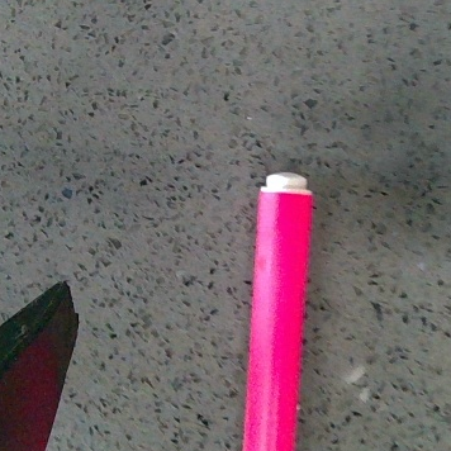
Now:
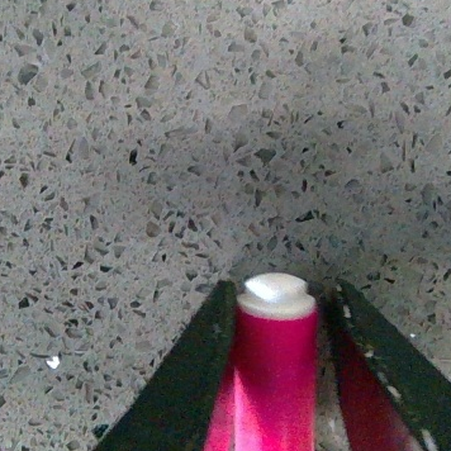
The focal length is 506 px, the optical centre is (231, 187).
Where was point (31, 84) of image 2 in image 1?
[168, 45]
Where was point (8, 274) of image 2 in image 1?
[134, 164]
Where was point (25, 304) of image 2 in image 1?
[142, 185]
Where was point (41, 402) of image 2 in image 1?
[141, 252]
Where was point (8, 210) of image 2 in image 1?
[141, 123]
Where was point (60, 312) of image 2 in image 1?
[164, 193]
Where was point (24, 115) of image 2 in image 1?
[161, 64]
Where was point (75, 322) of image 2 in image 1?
[172, 200]
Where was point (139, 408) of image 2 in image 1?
on the gripper
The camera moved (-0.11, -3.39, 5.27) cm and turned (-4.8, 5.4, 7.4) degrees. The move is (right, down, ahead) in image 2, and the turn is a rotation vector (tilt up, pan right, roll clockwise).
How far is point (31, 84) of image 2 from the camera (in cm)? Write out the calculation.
Match in image 1: (168, 45)
Lens distortion: small
Without the rotation = (168, 45) rotated by (4.8, -5.4, -7.4) degrees = (95, 8)
Disparity in y = 8 − 84 = -76 px
Pixels from centre = 8 − 187 = -179 px
Depth = (focal length × move down − pixels from centre × move ahead) / disparity = (506 × (-3.39) − (-179) × 5.27) / (-76) = (-1715.34 − (-943.33)) / (-76) = -772.01 / (-76) = 10.2 cm
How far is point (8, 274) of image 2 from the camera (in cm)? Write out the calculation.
Match in image 1: (134, 164)
Lens distortion: small
Without the rotation = (134, 164) rotated by (4.8, -5.4, -7.4) degrees = (78, 137)
Disparity in y = 137 − 274 = -137 px
Pixels from centre = 137 − 187 = -50 px
Depth = (focal length × move down − pixels from centre × move ahead) / disparity = (506 × (-3.39) − (-50) × 5.27) / (-137) = (-1715.34 − (-263.5)) / (-137) = -1451.84 / (-137) = 10.6 cm
